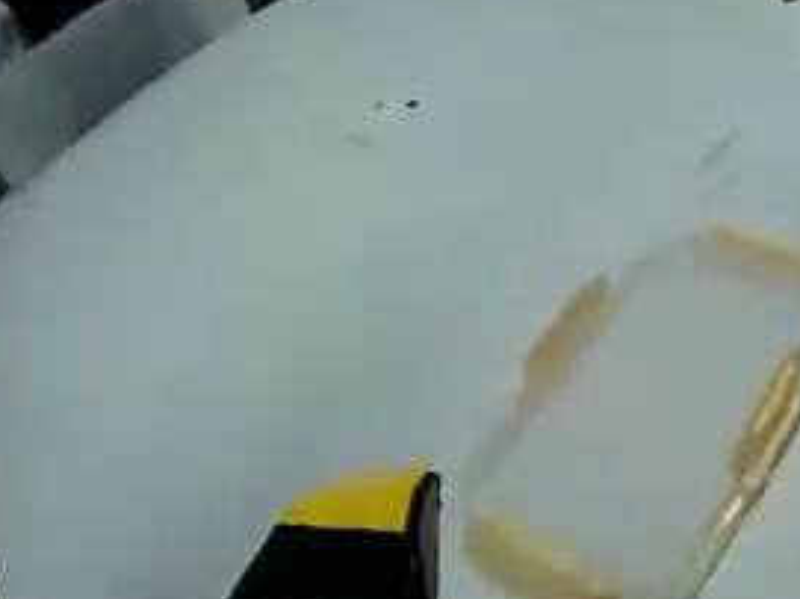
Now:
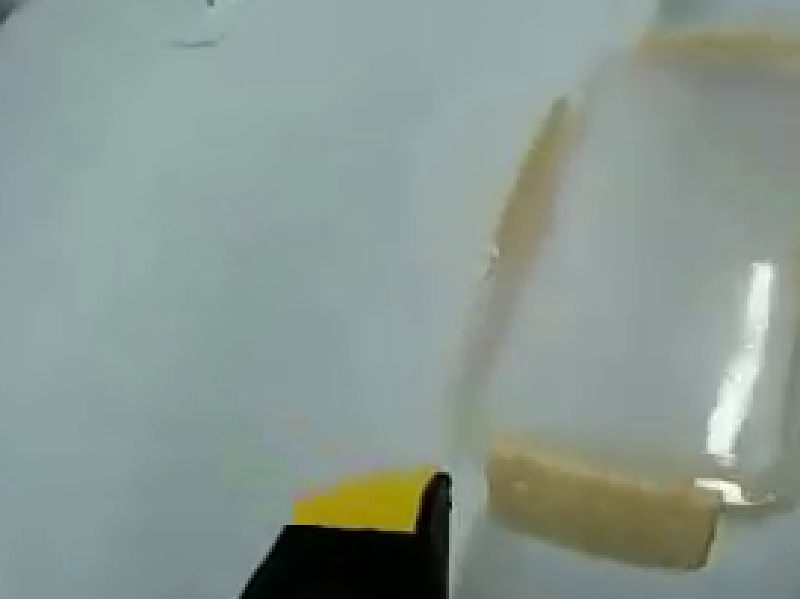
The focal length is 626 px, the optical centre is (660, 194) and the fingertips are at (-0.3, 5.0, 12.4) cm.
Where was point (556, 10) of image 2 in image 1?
[643, 187]
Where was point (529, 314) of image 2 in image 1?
[527, 445]
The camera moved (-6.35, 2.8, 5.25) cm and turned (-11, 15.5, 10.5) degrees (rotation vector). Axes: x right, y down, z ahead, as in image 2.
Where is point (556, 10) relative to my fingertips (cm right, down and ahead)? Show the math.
Match in image 1: (643, 187)
Lens distortion: small
With the camera's turn undone = (643, 187) rotated by (11, -15.5, -10.5) degrees = (454, 82)
Shift in x = 454 - 556 = -102 px
Pixels from centre = 454 - 660 = -206 px
Depth = (focal length × move right - pixels from centre × move ahead) / shift = (626 × (-6.35) - (-206) × 5.25) / (-102) = (-3975.1 - (-1081.5)) / (-102) = -2893.6 / (-102) = 28.4 cm
Right of the camera ≈ -4.9 cm
Down from the camera ≈ -8.7 cm
Offset = (right, down, depth) - fingertips = (-4.9, -8.7, 28.4) - (-0.3, 5.0, 12.4) = (-4.6, -13.7, 16.0) cm
Between the fingers? no
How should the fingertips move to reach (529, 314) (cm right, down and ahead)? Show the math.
Match in image 1: (527, 445)
Lens distortion: large, but it has little effect on this depth
With the camera's turn undone = (527, 445) rotated by (11, -15.5, -10.5) degrees = (390, 365)
Shift in x = 390 - 529 = -139 px
Pixels from centre = 390 - 660 = -270 px
Depth = (focal length × move right - pixels from centre × move ahead) / shift = (626 × (-6.35) - (-270) × 5.25) / (-139) = (-3975.1 - (-1417.5)) / (-139) = -2557.6 / (-139) = 18.4 cm
Right of the camera ≈ -4.0 cm
Down from the camera ≈ 3.6 cm
Offset = (right, down, depth) - fingertips = (-4.0, 3.6, 18.4) - (-0.3, 5.0, 12.4) = (-3.7, -1.4, 6.0) cm
Between the fingers? no
